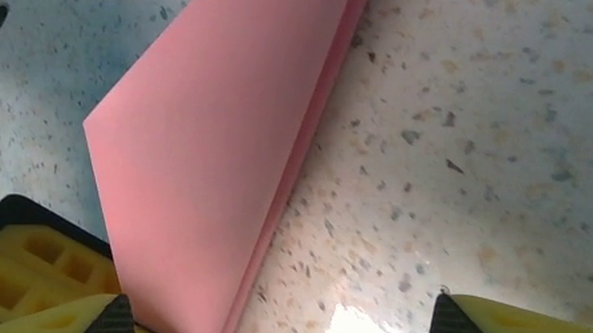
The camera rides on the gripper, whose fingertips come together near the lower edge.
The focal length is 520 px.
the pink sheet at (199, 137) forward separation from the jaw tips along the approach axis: 0.035 meters.
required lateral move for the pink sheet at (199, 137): Left.
